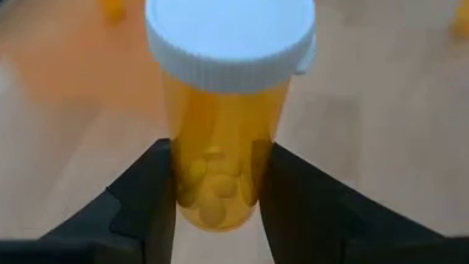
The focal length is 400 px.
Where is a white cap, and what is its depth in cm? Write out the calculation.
Position in the image: (229, 6)
Endpoints: (147, 26), (314, 26)
Apparent size = 314 − 147 = 167 px
Actual size ≈ 2.4 cm
Distance from the camera = focal length × actual size ÷ apparent size = 400 × 2.4 ÷ 167 = 5.7 cm
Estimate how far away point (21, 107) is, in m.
0.32
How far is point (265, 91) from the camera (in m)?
0.06
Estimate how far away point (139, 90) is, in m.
0.30
